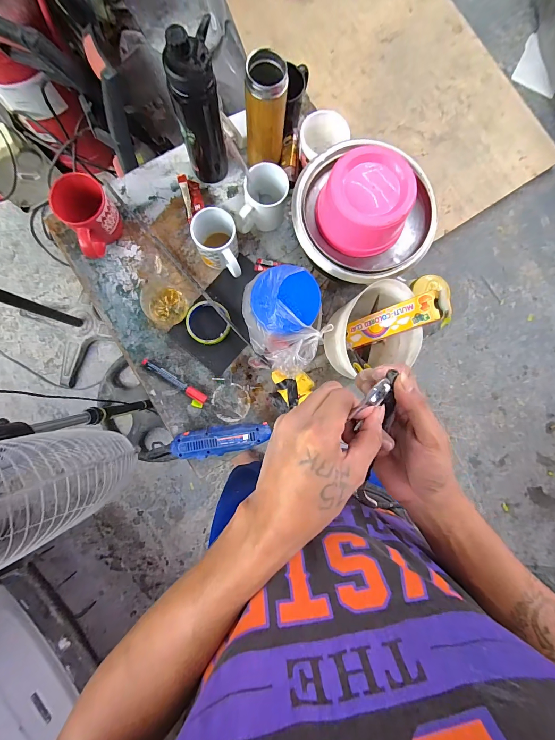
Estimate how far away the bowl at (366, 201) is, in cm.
53.8
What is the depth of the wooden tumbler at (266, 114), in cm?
56.1
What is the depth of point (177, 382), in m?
0.623
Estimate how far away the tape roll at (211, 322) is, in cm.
63.6
